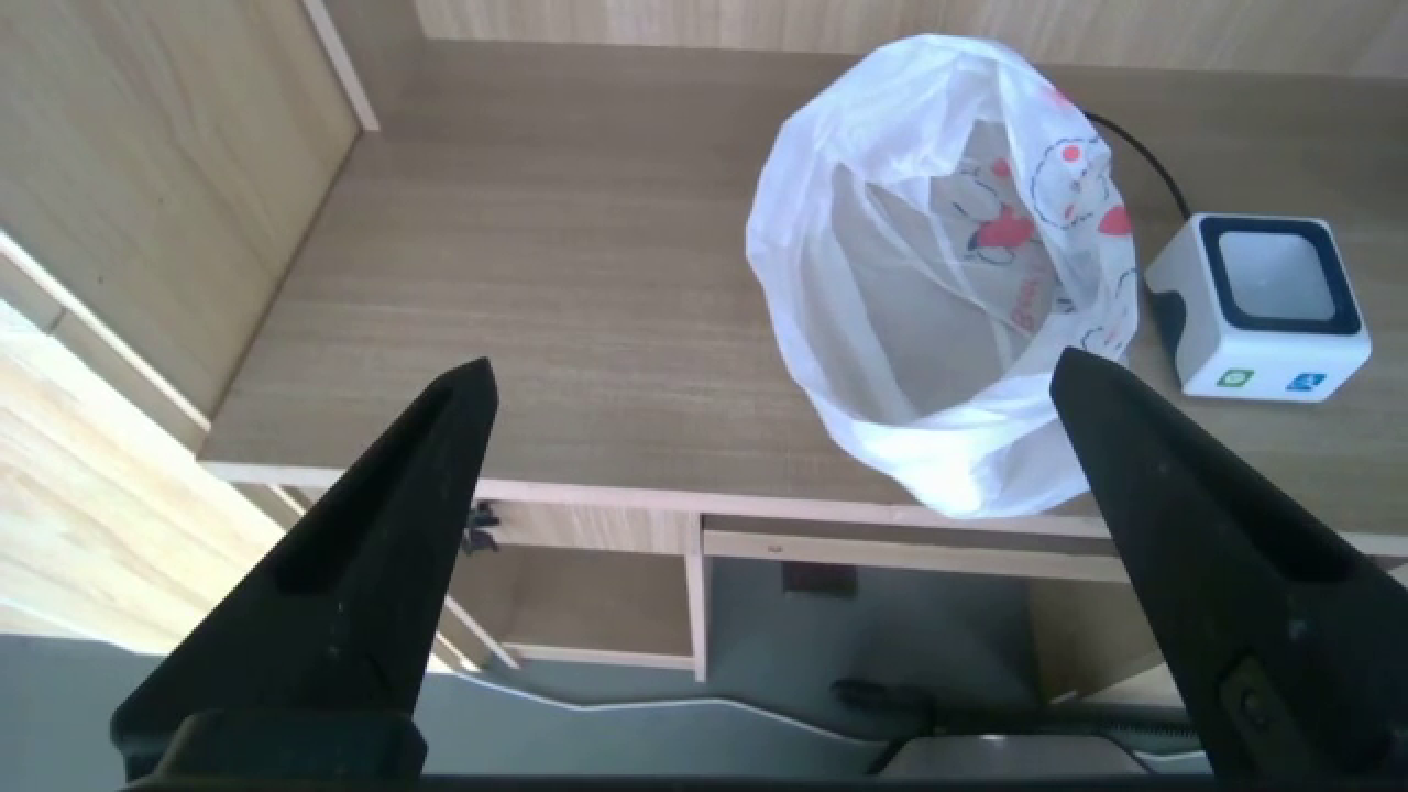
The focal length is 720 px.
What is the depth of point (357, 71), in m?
0.569
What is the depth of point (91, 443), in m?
0.456
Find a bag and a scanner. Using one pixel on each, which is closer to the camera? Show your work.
Bag: at (947, 262), depth ≈ 54.0 cm
Scanner: at (1261, 306), depth ≈ 45.5 cm
Depths: 45.5 < 54.0
Closer: scanner
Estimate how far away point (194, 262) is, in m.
0.441
